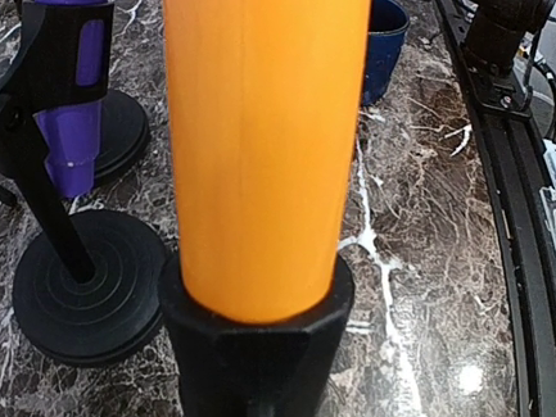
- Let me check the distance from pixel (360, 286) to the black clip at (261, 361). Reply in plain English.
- roughly 0.219 m
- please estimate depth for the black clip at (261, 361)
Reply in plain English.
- About 0.081 m.
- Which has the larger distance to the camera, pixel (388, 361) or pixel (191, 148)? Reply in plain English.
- Pixel (388, 361).
